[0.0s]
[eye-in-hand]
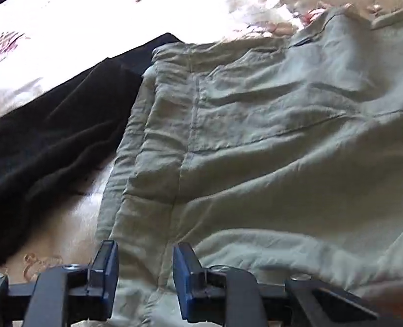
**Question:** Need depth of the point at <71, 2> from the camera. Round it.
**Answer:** 31 inches

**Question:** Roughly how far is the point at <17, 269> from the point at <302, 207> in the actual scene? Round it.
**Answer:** 8 inches

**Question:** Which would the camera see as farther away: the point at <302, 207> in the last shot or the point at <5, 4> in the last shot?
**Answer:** the point at <5, 4> in the last shot

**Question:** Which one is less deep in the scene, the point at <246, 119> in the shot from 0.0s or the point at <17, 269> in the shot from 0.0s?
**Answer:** the point at <17, 269> in the shot from 0.0s

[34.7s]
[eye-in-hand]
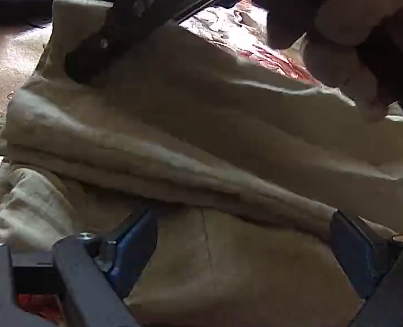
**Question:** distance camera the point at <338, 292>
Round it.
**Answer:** 7 inches

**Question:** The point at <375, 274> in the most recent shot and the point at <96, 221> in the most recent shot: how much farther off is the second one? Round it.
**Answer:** 3 inches

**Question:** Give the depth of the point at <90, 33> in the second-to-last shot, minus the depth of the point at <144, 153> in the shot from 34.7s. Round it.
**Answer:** 16 inches

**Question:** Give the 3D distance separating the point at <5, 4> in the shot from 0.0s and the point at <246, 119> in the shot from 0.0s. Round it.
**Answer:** 43 inches

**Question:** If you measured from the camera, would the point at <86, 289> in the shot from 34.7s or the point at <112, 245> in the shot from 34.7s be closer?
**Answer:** the point at <86, 289> in the shot from 34.7s

